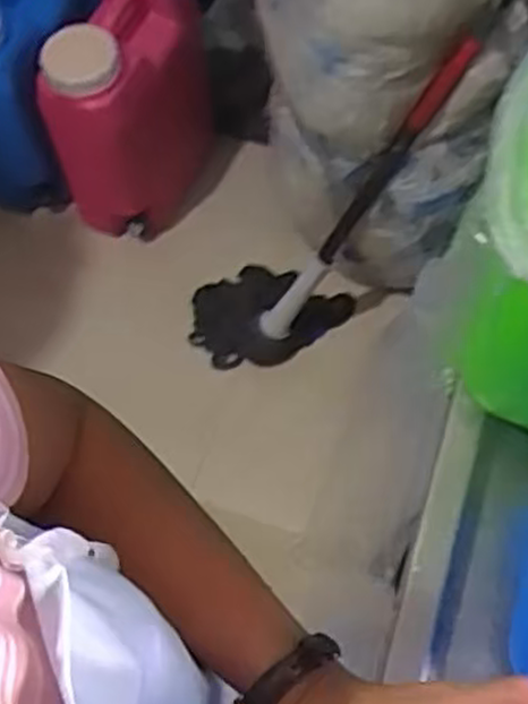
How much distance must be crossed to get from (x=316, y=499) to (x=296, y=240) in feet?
1.621

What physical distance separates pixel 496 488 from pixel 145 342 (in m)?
1.094

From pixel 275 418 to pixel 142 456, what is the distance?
1.047 meters

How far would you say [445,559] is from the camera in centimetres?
56.4

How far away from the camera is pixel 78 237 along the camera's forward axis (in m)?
1.665

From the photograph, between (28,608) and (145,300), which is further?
(145,300)

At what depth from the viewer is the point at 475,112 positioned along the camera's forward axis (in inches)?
46.72

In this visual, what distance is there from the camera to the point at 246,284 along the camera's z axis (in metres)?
1.611

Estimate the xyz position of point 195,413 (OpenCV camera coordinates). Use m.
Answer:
(-0.124, 0.113, 1.542)

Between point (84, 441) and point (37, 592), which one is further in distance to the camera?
point (84, 441)

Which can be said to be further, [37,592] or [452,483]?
[452,483]

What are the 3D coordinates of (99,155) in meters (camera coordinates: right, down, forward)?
(-0.267, -0.314, 1.426)

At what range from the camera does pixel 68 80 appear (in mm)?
1271

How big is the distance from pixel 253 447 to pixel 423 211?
1.633 feet

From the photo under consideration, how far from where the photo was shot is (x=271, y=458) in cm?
148.3

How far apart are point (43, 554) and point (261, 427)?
1230 mm

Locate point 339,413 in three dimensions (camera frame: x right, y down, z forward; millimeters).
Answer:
(131, 109, 1483)

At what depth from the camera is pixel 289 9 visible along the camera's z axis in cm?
115.7

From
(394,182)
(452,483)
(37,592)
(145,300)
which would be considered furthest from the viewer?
(145,300)

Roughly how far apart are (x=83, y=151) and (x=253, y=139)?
406 millimetres

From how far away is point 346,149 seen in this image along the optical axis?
1262 millimetres

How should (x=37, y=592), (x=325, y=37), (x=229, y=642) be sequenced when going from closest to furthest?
(x=37, y=592) → (x=229, y=642) → (x=325, y=37)

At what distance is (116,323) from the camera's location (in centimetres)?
160.5
